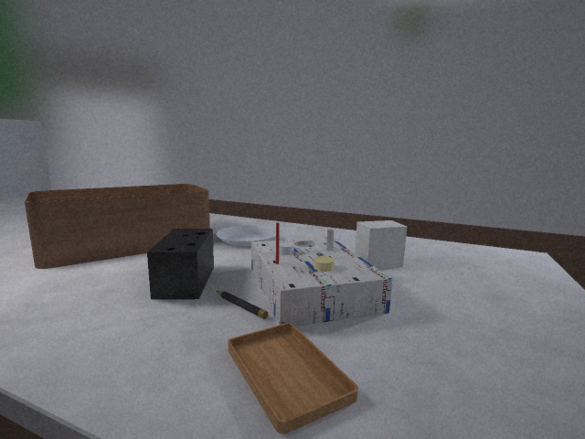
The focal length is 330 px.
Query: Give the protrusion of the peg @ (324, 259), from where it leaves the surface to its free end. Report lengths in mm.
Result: 12
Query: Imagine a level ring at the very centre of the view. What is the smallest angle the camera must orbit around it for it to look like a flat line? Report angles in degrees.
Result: 13
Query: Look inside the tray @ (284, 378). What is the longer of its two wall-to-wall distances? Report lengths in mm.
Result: 120
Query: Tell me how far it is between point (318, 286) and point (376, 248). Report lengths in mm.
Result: 217
